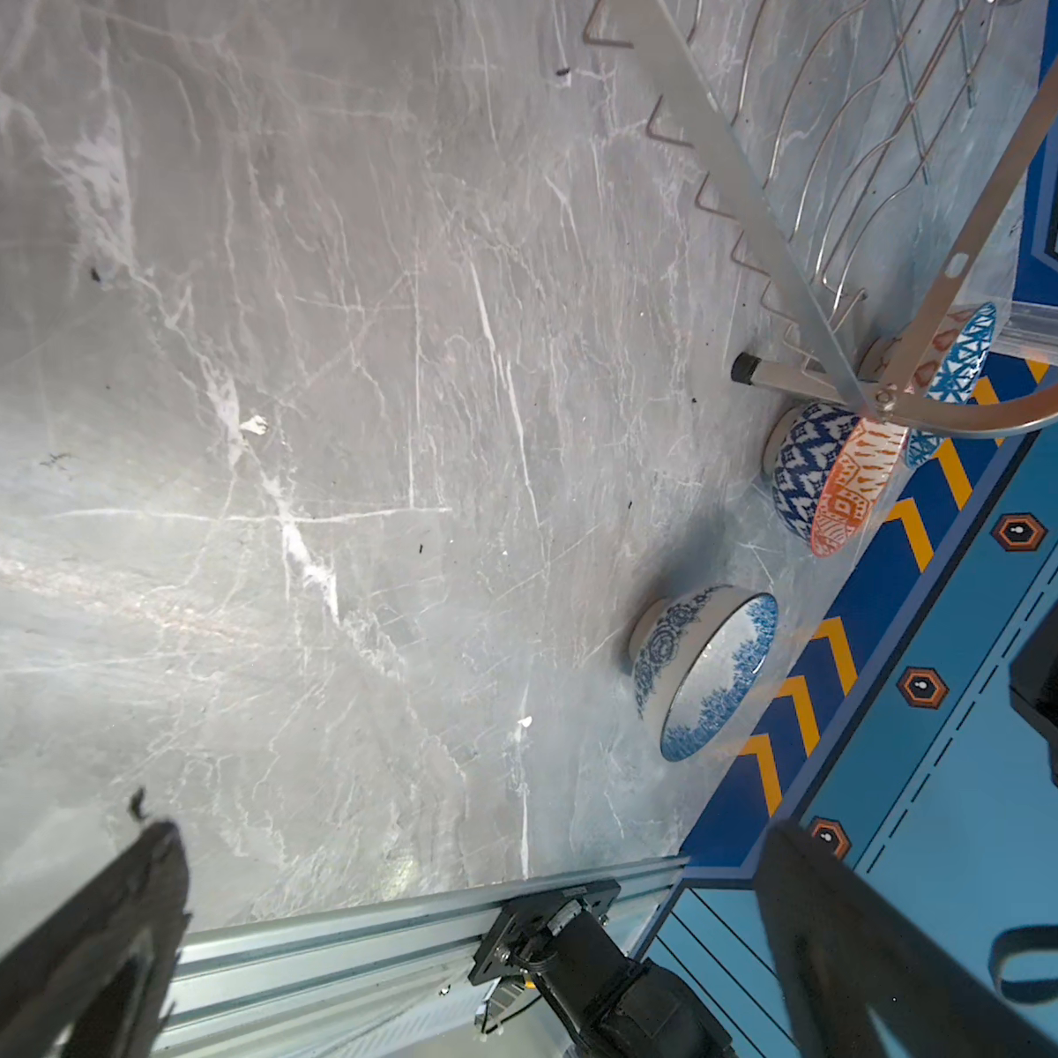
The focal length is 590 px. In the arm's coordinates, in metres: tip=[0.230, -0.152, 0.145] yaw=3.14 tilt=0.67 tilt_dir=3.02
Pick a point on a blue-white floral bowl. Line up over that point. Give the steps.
Blue-white floral bowl: at (701, 641)
Spot straight below the gripper: (200, 506)
Offset right in the picture ≈ 0.230 m
Offset up in the picture ≈ -0.141 m
Picture right, in the arm's axes = (cos(yaw), sin(yaw)) = (cos(3.14), sin(3.14)) = (-1.000, 0.002)
Picture up, in the arm's axes = (-sin(yaw), cos(yaw)) = (-0.002, -1.000)
Move = offset right × picture right + offset up × picture up = 0.230 × (-1.000, 0.002) + (-0.141) × (-0.002, -1.000) = (-0.230, 0.141) m
Target = tip + move = (0.230, -0.152) + (-0.230, 0.141) = (0.000, -0.011) m
Length of the move = √((-0.230)² + 0.141²) = 0.270 m
Lined up before moving (within 0.02 m)? 0.270 ≥ 0.02, so no
